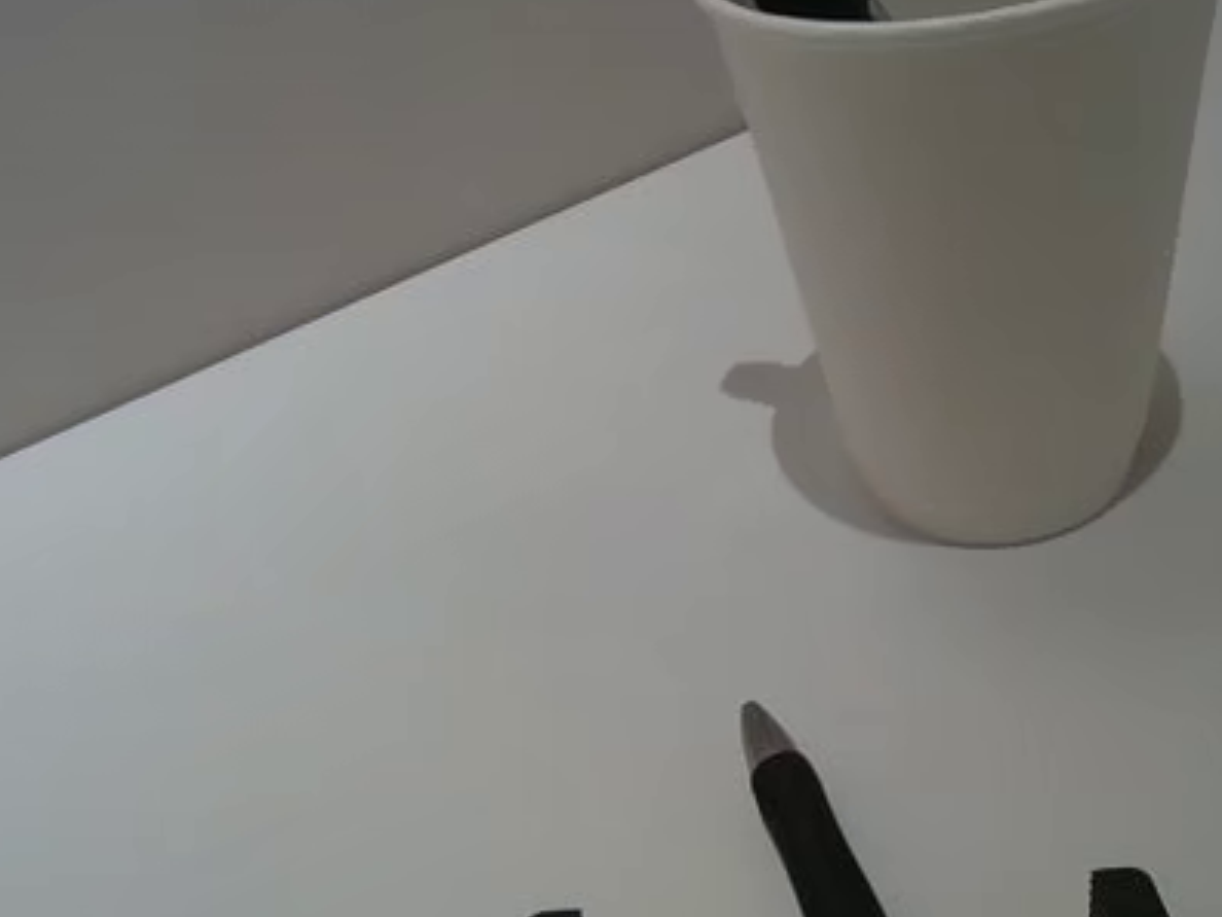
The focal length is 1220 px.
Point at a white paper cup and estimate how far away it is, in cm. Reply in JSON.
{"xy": [976, 159], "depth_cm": 18.0}
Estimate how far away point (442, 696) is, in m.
0.244
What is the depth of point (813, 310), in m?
0.232
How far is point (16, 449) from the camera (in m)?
0.334
